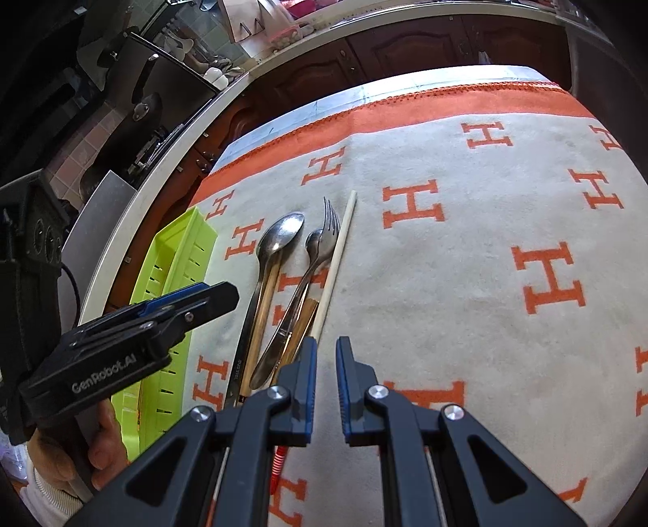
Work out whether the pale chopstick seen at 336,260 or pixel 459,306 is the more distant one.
the pale chopstick seen at 336,260
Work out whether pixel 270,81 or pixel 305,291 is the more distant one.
pixel 270,81
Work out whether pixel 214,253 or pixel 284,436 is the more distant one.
pixel 214,253
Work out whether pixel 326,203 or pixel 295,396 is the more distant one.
pixel 326,203
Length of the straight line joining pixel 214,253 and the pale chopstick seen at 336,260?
0.170 meters
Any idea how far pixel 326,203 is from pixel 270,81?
0.758 meters
